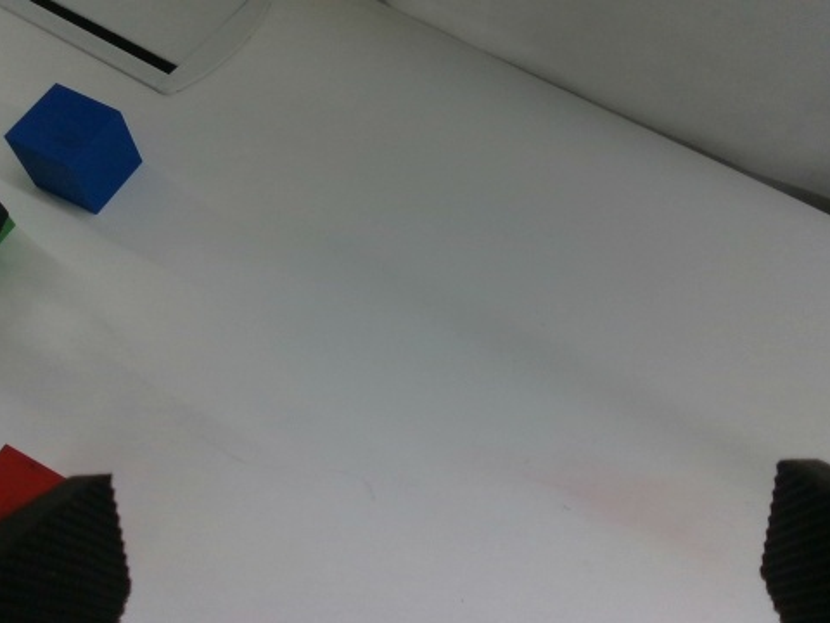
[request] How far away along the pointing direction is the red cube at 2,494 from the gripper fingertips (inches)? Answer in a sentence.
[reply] The red cube at 2,494 lies ahead of the gripper tips, along the gripper axis, by 9.3in.
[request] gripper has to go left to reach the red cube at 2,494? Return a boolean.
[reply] true
